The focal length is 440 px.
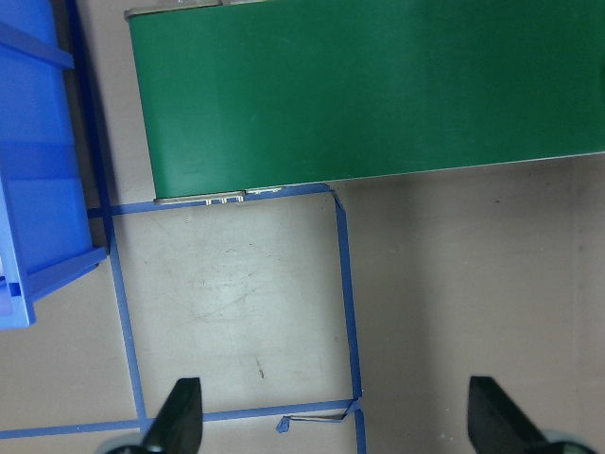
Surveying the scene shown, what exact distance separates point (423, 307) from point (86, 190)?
37.1cm

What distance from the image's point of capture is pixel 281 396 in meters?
0.48

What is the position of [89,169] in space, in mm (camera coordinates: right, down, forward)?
(-218, -60, 444)

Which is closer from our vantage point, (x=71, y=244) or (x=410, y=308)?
(x=71, y=244)

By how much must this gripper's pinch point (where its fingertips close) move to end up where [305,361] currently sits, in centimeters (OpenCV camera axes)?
(-1.2, 8.7, 31.5)

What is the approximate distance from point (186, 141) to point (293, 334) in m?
0.23

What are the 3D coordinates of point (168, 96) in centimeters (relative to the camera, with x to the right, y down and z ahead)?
(-11.4, -11.0, 36.6)

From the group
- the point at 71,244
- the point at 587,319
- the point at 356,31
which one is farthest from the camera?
the point at 587,319

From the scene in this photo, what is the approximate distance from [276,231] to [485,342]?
25.5 cm

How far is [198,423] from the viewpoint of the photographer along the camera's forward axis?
0.467ft

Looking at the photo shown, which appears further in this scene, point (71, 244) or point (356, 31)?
point (71, 244)

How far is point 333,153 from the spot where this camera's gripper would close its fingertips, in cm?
24.5

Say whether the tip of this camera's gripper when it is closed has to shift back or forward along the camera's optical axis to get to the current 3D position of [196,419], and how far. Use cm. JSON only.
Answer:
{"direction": "back", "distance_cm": 2.1}

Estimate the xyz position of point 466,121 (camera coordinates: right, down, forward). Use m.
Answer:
(0.136, -0.090, 0.368)

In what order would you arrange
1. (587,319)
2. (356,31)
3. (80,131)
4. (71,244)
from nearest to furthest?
1. (356,31)
2. (71,244)
3. (80,131)
4. (587,319)

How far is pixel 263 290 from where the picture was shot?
464mm

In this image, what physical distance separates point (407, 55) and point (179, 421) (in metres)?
0.33

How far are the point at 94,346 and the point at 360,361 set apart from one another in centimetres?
28.9

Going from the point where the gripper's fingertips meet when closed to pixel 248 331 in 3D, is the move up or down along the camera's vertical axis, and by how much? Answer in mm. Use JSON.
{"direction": "down", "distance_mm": 53}

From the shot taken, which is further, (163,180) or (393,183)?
(393,183)

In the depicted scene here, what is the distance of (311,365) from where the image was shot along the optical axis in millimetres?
476

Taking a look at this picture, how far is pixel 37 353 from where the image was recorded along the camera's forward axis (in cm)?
47.5

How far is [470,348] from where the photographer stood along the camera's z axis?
473mm

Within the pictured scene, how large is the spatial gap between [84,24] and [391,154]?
12.63 inches

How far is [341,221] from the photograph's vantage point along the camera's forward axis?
17.80 inches

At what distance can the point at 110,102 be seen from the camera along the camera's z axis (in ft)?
1.42

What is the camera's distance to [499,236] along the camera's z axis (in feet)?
1.49
